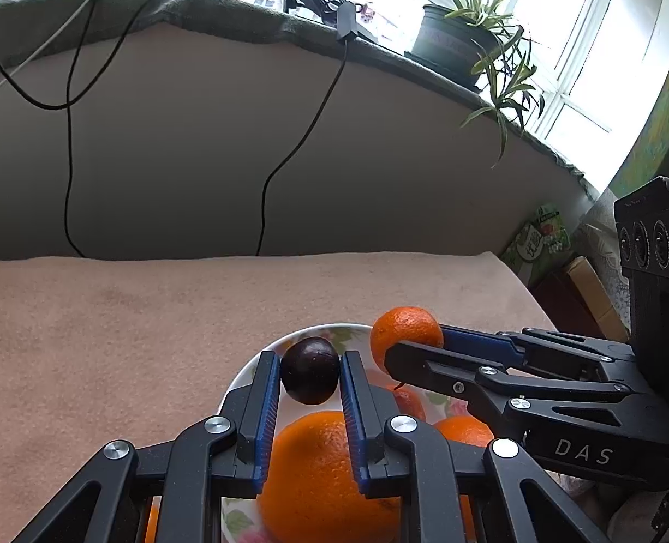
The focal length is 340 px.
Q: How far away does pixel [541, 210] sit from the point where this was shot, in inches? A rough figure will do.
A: About 29 inches from the camera.
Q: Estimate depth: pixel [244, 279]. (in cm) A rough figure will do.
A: 25 centimetres or so.
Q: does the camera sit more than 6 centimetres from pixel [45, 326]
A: yes
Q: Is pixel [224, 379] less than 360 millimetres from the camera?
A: yes
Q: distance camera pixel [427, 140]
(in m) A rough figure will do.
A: It's 0.44 metres away.
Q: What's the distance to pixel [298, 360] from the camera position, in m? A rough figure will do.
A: About 0.11 metres.
